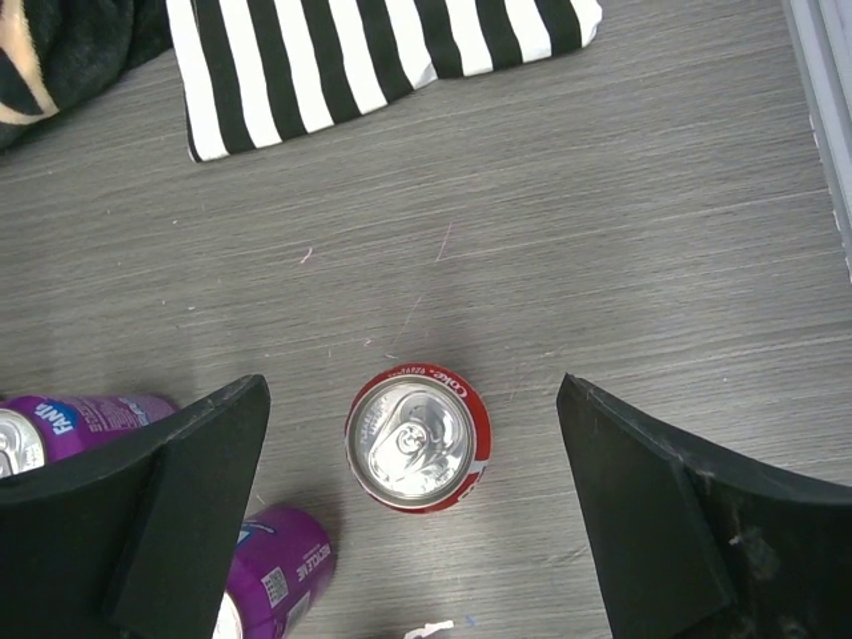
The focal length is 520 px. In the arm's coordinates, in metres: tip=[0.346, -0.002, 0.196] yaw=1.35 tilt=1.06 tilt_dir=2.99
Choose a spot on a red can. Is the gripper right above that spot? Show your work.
Red can: pixel (418, 425)
Going straight down, the gripper lands at: (434, 398)
Gap right in the image ≈ -0.006 m
Gap up in the image ≈ -0.011 m
Image right, in the arm's axes = (cos(yaw), sin(yaw)) = (cos(1.35), sin(1.35)) = (0.219, 0.976)
Image up, in the arm's axes = (-sin(yaw), cos(yaw)) = (-0.976, 0.219)
Move = gap right × image right + gap up × image up = -0.006 × (0.219, 0.976) + (-0.011) × (-0.976, 0.219) = (0.009, -0.008) m
Target = tip + move = (0.346, -0.002) + (0.009, -0.008) = (0.355, -0.010) m
Length of the move = √(0.009² + (-0.008)²) = 0.012 m
Lined up (within 0.02 m)? 0.012 < 0.02, so yes
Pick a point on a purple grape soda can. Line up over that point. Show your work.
Purple grape soda can: pixel (282, 566)
Going straight down, the gripper lands at: (434, 398)
Gap right in the image ≈ -0.079 m
Gap up in the image ≈ -0.079 m
Image right, in the arm's axes = (cos(yaw), sin(yaw)) = (cos(1.35), sin(1.35)) = (0.219, 0.976)
Image up, in the arm's axes = (-sin(yaw), cos(yaw)) = (-0.976, 0.219)
Move = gap right × image right + gap up × image up = -0.079 × (0.219, 0.976) + (-0.079) × (-0.976, 0.219) = (0.060, -0.094) m
Target = tip + move = (0.346, -0.002) + (0.060, -0.094) = (0.406, -0.096) m
Length of the move = √(0.060² + (-0.094)²) = 0.112 m
Lined up already (within 0.02 m)? 0.112 ≥ 0.02, so no
